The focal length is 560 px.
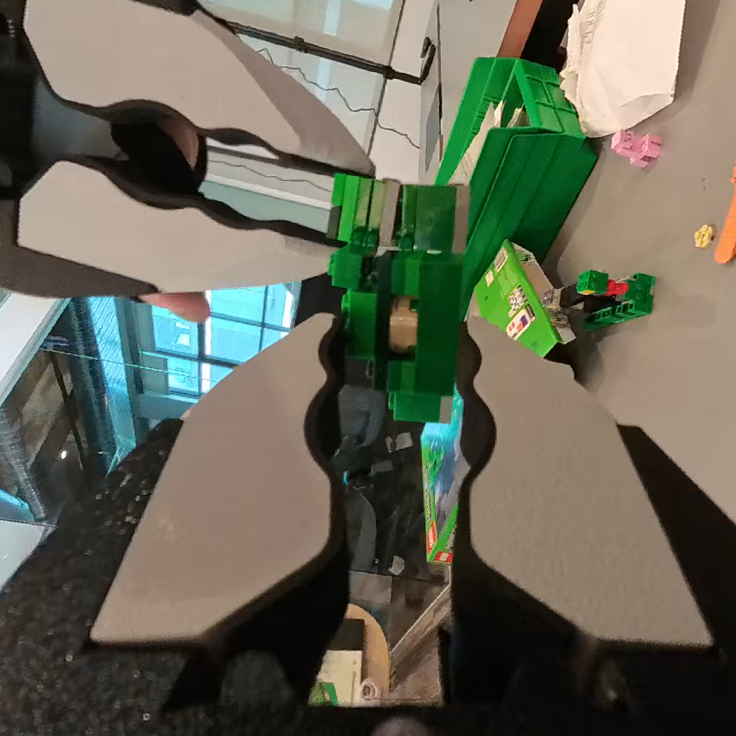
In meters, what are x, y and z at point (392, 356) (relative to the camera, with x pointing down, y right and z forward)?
(-0.003, 0.006, 0.136)

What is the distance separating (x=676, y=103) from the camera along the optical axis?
0.47 metres

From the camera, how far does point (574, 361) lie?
56.3cm

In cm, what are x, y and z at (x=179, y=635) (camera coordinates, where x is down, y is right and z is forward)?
(3.0, -2.1, 6.4)

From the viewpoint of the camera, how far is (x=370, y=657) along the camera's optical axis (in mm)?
473

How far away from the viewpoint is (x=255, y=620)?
6.6cm

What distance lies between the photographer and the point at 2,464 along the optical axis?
161.82 inches

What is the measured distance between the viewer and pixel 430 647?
9.657 ft

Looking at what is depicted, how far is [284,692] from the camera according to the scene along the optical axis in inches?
2.28

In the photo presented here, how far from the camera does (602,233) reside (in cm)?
55.3

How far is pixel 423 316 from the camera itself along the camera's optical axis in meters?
0.13
